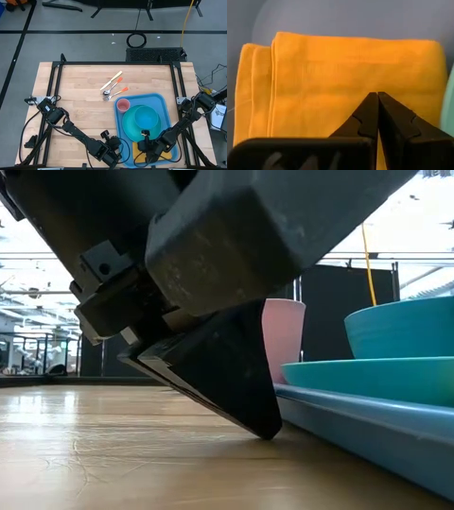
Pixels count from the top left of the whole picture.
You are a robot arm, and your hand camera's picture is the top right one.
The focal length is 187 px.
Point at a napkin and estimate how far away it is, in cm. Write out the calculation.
Position in the image: (346, 78)
Opposite edges: (235, 91), (446, 72)
Span in pixels = √((446 - 235)² + (91 - 72)²) = 212 px
Actual span ≈ 12.4 cm
Distance = focal length · actual span / span in pixels = 187 · 12.4 / 212 = 10.9 cm
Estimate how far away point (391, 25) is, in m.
0.129
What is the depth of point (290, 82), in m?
0.105
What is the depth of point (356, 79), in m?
0.107
